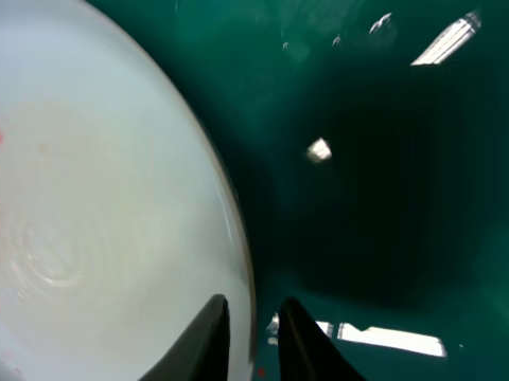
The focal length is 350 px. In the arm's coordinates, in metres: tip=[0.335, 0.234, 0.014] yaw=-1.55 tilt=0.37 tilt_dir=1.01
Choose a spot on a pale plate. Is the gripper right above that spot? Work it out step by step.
Pale plate: at (75, 212)
Spot straight below the gripper: (267, 287)
Offset right in the picture ≈ -0.068 m
Offset up in the picture ≈ 0.019 m
Picture right, in the arm's axes = (cos(yaw), sin(yaw)) = (cos(-1.55), sin(-1.55)) = (0.021, -1.000)
Picture up, in the arm's axes = (-sin(yaw), cos(yaw)) = (1.000, 0.021)
Move = offset right * picture right + offset up * picture up = -0.068 * (0.021, -1.000) + 0.019 * (1.000, 0.021) = (0.018, 0.068) m
Target = tip + move = (0.335, 0.234) + (0.018, 0.068) = (0.353, 0.302) m
Distance to move = sqrt(0.018^2 + 0.068^2) = 0.070 m
Lined up (within 0.02 m)? 0.070 >= 0.02, so no
